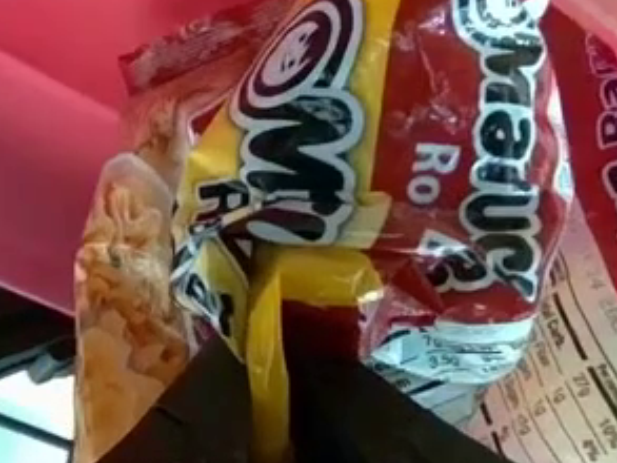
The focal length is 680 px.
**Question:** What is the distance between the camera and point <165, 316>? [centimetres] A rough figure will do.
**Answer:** 11 centimetres.

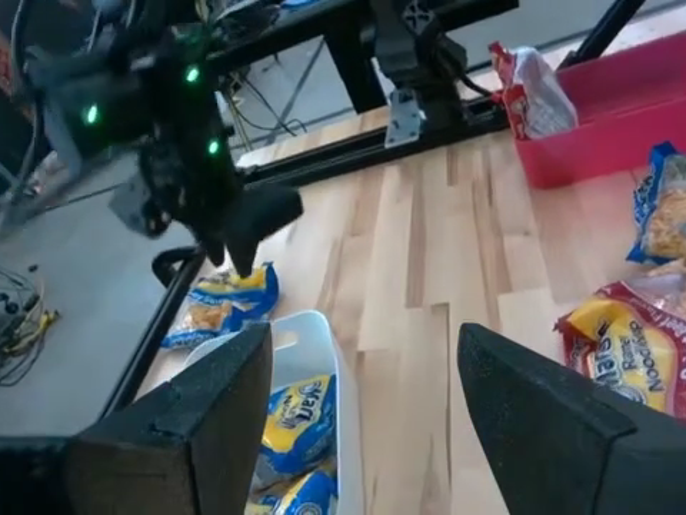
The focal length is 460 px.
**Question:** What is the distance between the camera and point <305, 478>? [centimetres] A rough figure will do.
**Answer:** 28 centimetres.

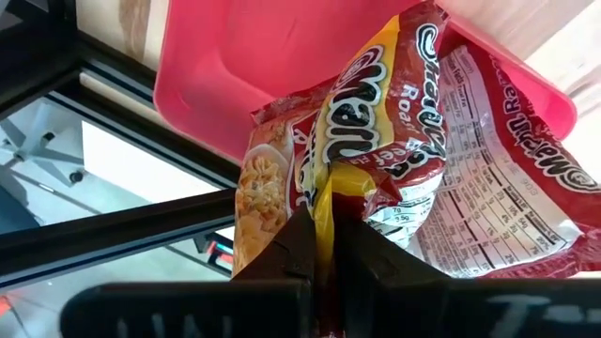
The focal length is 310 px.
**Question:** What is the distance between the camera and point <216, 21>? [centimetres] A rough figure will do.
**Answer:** 19 centimetres.

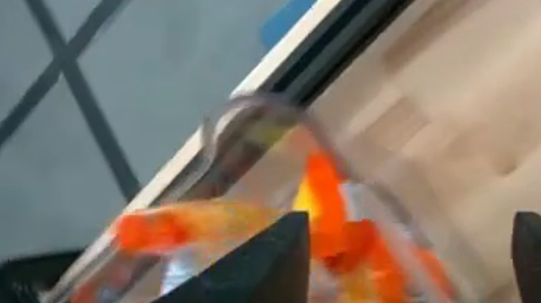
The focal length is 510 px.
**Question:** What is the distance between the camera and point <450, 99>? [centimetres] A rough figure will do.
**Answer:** 23 centimetres.

